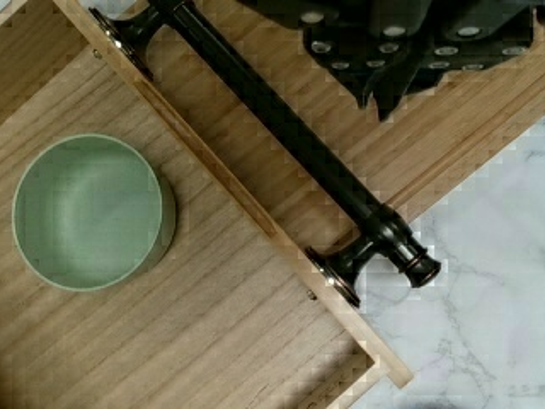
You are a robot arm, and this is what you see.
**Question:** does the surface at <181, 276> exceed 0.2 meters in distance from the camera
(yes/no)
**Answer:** Yes

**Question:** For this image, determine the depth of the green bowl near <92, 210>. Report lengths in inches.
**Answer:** 16.8 inches

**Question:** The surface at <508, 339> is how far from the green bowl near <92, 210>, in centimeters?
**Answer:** 34.8 centimeters

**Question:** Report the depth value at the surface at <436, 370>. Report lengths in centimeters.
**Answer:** 42.3 centimeters

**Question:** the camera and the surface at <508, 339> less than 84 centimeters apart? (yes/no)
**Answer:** Yes

